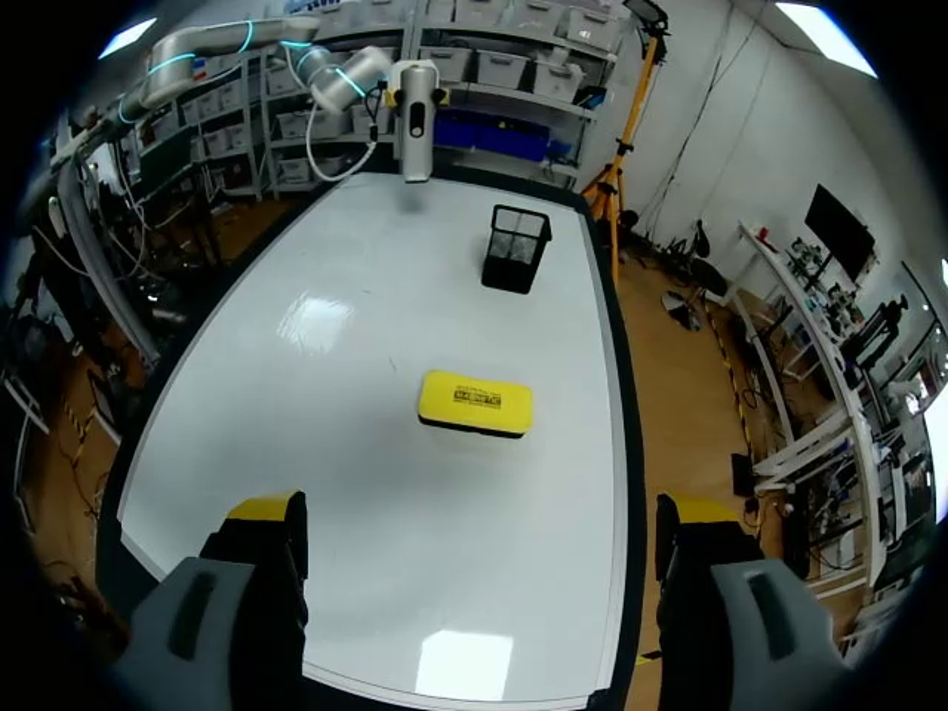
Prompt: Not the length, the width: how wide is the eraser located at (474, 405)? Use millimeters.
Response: 52 mm

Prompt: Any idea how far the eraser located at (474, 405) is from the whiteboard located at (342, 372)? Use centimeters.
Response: 15.2 cm

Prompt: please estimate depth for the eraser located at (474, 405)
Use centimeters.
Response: 29.6 cm

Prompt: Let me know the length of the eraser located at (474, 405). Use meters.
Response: 0.111 m

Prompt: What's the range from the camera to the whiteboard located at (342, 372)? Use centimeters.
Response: 32.2 cm

